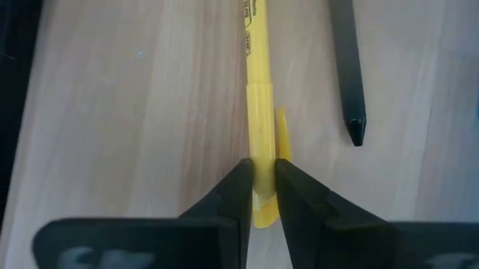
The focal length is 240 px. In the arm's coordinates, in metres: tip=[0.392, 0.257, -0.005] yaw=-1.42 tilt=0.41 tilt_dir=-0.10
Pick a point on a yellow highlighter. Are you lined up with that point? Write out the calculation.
Yellow highlighter: pixel (257, 89)
Spot straight below the gripper: (260, 175)
Error right in the picture ≈ -0.003 m
Error up in the picture ≈ 0.037 m
Picture right, in the arm's axes = (cos(yaw), sin(yaw)) = (cos(-1.42), sin(-1.42)) = (0.150, -0.989)
Picture up, in the arm's axes = (-sin(yaw), cos(yaw)) = (0.989, 0.150)
Move = error right × picture right + error up × picture up = -0.003 × (0.150, -0.989) + 0.037 × (0.989, 0.150) = (0.036, 0.009) m
Target = tip + move = (0.392, 0.257) + (0.036, 0.009) = (0.428, 0.266) m
Distance to move = √(0.036² + 0.009²) = 0.037 m
Lined up (within 0.02 m)? 0.037 ≥ 0.02, so no
